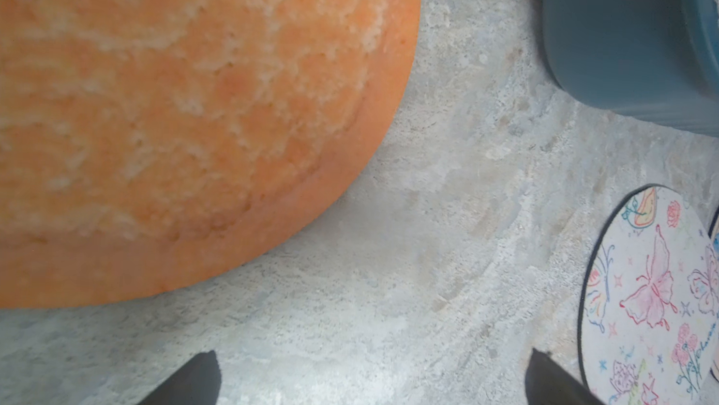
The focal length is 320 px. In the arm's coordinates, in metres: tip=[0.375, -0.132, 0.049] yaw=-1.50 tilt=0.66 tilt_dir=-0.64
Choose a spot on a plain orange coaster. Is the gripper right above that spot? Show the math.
Plain orange coaster: at (147, 73)
Going straight down, the gripper lands at: (336, 311)
Error right in the picture ≈ -0.060 m
Error up in the picture ≈ 0.077 m
Picture right, in the arm's axes = (cos(yaw), sin(yaw)) = (cos(-1.50), sin(-1.50)) = (0.071, -0.997)
Picture up, in the arm's axes = (-sin(yaw), cos(yaw)) = (0.997, 0.071)
Move = error right × picture right + error up × picture up = -0.060 × (0.071, -0.997) + 0.077 × (0.997, 0.071) = (0.073, 0.065) m
New position = tip + move = (0.375, -0.132) + (0.073, 0.065) = (0.448, -0.067) m
Length of the move = √(0.073² + 0.065²) = 0.098 m
Lined up (within 0.02 m)? 0.098 ≥ 0.02, so no
